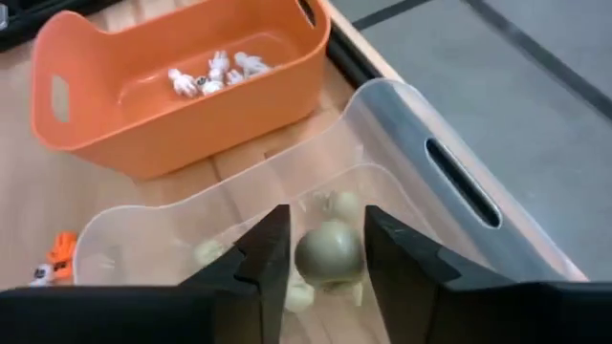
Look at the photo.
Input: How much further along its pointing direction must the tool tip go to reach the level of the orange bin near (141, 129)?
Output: 9.0 centimetres
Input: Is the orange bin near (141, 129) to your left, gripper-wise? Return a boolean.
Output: true
